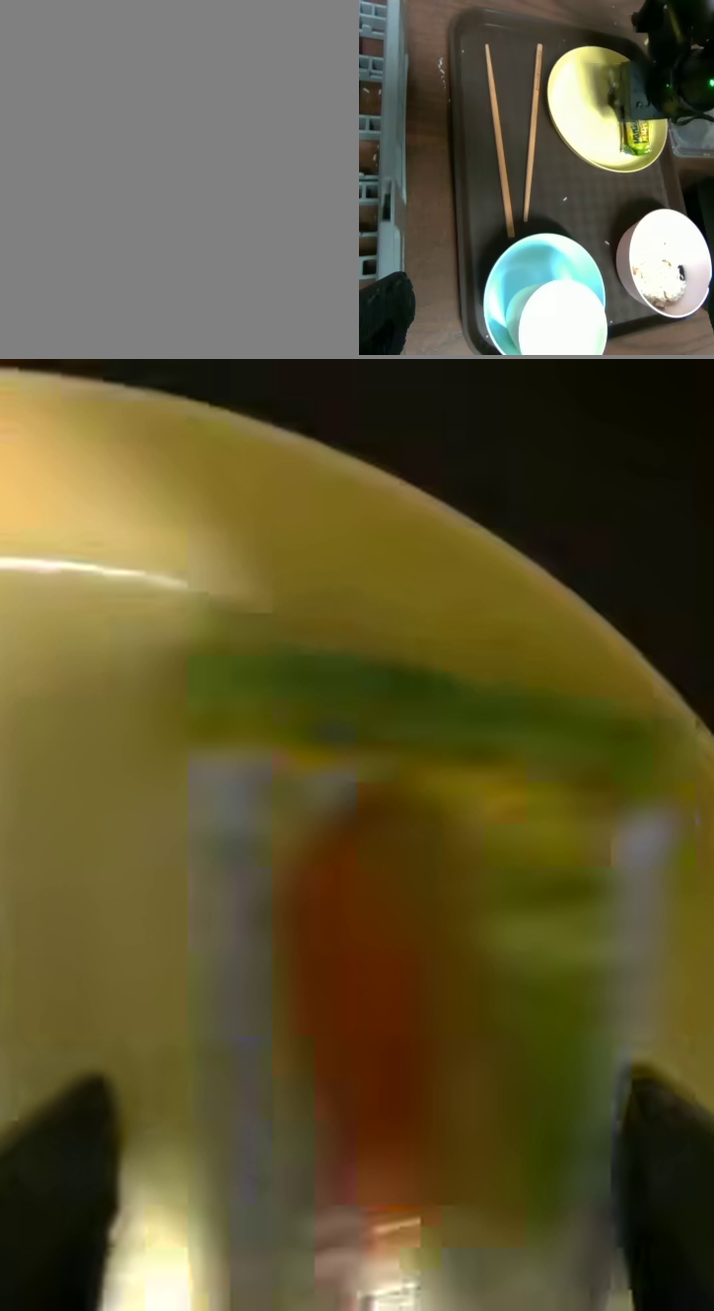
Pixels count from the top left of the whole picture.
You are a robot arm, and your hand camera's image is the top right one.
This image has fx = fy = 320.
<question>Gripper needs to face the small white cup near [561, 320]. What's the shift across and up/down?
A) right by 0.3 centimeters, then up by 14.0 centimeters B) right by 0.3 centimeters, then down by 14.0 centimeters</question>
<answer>B</answer>
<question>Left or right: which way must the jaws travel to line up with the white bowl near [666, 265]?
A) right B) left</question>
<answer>A</answer>
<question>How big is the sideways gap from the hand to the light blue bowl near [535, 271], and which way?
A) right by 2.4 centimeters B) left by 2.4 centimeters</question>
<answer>B</answer>
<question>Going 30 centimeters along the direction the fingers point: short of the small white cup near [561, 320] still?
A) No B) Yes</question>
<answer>A</answer>
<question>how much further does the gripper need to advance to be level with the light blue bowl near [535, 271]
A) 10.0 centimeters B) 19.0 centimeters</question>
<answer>B</answer>
